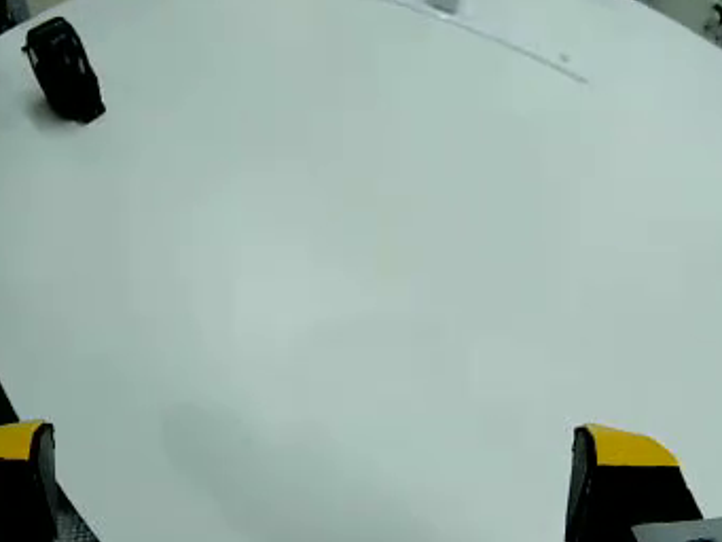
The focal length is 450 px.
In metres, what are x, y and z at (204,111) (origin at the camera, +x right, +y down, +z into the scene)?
(-0.130, -0.132, 0.340)

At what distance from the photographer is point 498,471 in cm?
20.1

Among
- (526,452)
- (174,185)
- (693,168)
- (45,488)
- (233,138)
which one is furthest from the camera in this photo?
(693,168)

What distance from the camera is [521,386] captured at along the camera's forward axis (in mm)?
229

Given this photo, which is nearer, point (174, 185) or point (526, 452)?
point (526, 452)

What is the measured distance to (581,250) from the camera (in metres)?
0.288

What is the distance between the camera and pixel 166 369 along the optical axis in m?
0.214

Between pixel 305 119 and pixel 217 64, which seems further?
pixel 217 64

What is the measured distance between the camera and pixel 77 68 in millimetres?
302

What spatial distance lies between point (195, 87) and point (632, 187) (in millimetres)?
399

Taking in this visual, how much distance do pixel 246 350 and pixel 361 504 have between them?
98mm

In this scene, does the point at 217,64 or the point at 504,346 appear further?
the point at 217,64

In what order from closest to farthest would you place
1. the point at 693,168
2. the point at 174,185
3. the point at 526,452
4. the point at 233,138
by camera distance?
the point at 526,452 → the point at 174,185 → the point at 233,138 → the point at 693,168

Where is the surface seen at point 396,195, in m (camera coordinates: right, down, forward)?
(0.025, -0.051, 0.302)

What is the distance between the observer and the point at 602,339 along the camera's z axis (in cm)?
24.8

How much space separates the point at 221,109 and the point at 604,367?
0.344m

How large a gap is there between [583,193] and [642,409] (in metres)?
0.176

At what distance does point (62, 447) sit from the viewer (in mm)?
178

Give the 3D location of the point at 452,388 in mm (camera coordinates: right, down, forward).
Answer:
(48, 62, 225)

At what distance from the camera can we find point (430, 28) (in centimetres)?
47.1

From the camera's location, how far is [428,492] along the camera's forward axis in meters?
0.193

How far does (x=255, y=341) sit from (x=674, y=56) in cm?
78.5

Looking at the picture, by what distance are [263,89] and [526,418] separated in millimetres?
328
